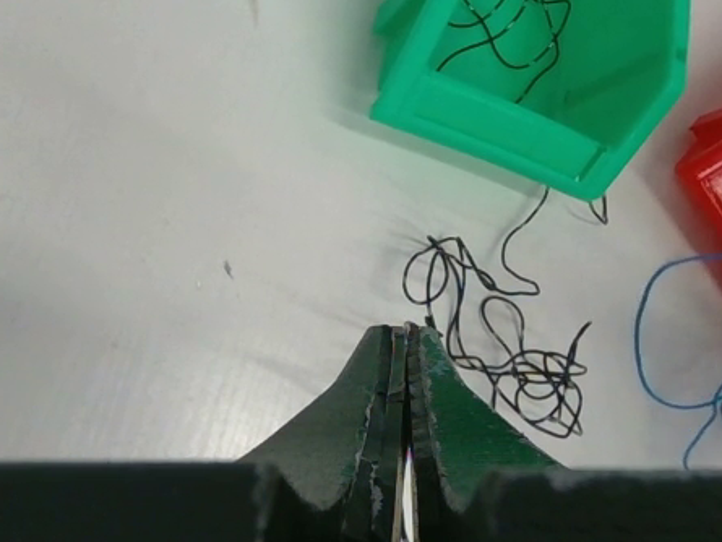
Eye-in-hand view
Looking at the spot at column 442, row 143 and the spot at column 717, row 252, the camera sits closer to the spot at column 442, row 143.
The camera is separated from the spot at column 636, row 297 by 372 millimeters.
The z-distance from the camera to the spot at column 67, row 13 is 278 millimeters.
